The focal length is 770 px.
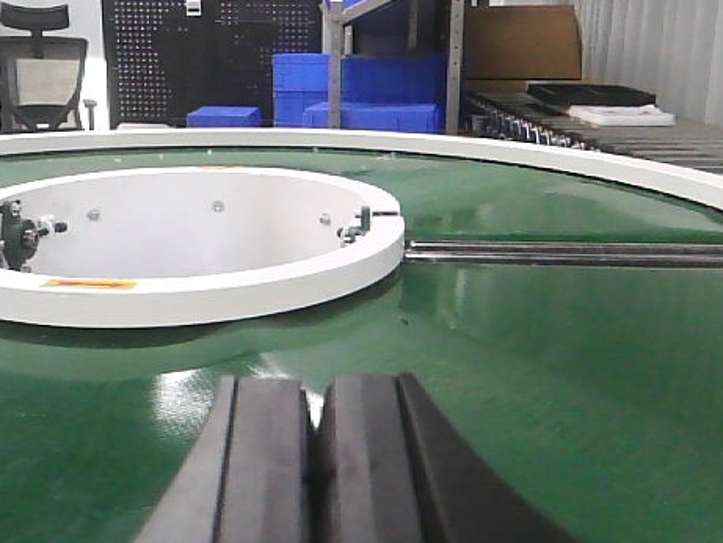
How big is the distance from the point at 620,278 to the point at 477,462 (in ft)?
2.589

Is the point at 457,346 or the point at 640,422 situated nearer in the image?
the point at 640,422

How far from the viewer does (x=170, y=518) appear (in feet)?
0.272

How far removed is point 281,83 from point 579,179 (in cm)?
232.9

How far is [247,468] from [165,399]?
46.7cm

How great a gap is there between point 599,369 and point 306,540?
0.569m

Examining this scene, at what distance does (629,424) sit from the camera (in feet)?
1.765

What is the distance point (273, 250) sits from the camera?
3.913 ft

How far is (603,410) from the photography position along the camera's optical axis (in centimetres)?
55.6

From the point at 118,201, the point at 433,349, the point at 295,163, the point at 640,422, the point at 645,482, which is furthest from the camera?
the point at 295,163

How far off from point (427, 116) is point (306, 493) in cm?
246.1

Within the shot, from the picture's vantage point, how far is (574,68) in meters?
3.842

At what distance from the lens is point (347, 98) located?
3.116 meters

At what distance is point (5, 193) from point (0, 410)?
576mm

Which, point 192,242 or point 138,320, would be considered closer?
point 138,320

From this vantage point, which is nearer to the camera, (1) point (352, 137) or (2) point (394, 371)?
(2) point (394, 371)

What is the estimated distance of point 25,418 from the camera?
0.518 m

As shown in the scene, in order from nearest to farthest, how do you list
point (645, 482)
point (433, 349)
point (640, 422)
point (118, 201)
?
point (645, 482)
point (640, 422)
point (433, 349)
point (118, 201)

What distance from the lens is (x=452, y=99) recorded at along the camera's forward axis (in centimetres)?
248.5

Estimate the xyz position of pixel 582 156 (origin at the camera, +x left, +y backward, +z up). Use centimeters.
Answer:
(-39.4, -142.0, 20.8)

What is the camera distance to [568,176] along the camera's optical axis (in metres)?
1.412

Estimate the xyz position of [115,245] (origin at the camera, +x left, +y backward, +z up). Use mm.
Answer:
(370, -1158, 39)

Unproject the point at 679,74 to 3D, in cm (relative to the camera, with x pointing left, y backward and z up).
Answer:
(-114.1, -286.9, 71.2)
